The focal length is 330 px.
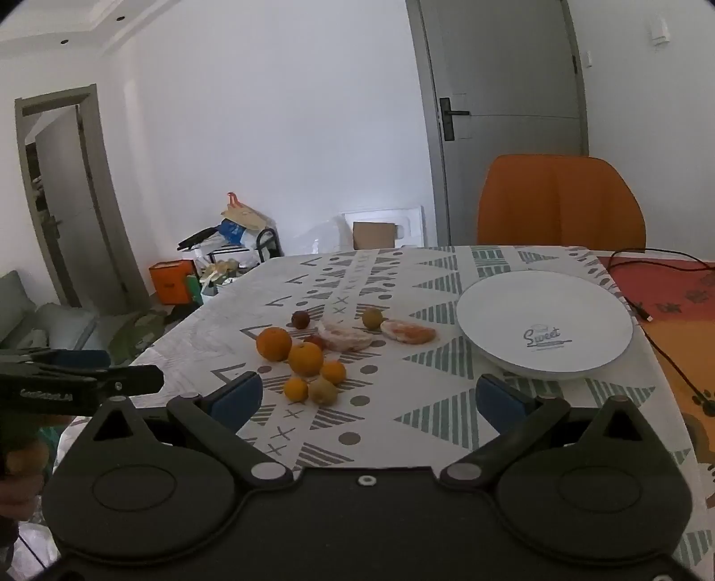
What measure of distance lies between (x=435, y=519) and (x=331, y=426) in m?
0.25

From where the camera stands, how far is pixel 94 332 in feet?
4.00

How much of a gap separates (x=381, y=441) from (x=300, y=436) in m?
0.07

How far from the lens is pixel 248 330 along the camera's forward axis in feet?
1.46

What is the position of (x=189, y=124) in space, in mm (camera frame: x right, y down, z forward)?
(-1210, -1161, 1807)

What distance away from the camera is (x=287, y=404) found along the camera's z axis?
31.5cm

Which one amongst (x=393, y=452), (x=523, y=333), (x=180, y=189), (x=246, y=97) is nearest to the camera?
(x=393, y=452)

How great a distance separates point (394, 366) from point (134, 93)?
2.83 metres

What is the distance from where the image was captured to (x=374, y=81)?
149.0cm

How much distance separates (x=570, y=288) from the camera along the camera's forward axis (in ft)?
1.20

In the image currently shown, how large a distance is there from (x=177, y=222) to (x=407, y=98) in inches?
72.79

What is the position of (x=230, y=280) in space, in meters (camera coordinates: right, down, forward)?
(-0.790, -0.087, 1.807)

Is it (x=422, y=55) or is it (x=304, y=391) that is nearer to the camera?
(x=304, y=391)

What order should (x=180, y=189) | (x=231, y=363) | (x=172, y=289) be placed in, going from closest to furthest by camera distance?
(x=231, y=363), (x=180, y=189), (x=172, y=289)

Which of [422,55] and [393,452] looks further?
[422,55]

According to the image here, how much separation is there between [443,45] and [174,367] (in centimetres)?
175.7

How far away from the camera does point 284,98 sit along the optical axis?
1.63 metres

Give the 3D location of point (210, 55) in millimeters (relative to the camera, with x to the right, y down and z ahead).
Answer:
(-1011, -1540, 1546)

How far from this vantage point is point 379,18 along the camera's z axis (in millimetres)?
1300

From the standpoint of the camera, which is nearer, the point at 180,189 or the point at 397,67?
the point at 397,67

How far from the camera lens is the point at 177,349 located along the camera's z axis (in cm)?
42.7

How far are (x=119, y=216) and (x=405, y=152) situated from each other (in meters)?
2.23

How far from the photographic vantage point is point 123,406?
0.07m
